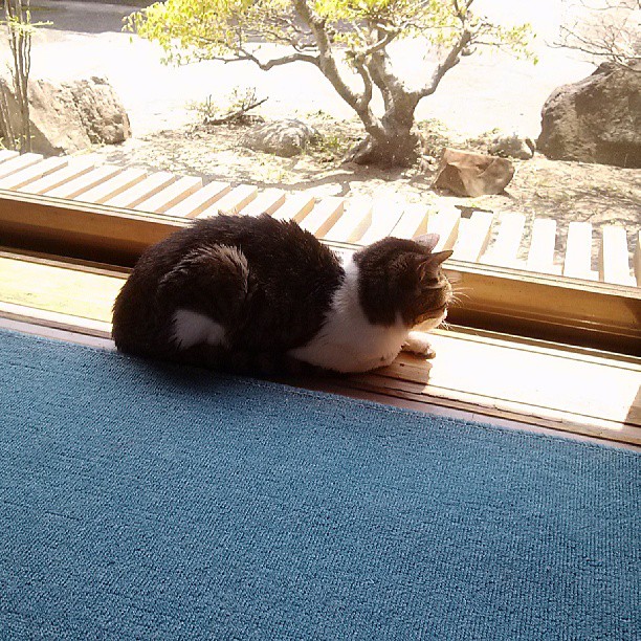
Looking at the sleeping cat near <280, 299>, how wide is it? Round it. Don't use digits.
Eighteen centimetres
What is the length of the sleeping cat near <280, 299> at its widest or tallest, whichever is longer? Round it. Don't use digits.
Forty-one centimetres
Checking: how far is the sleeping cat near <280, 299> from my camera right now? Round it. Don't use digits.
One hundred thirty centimetres
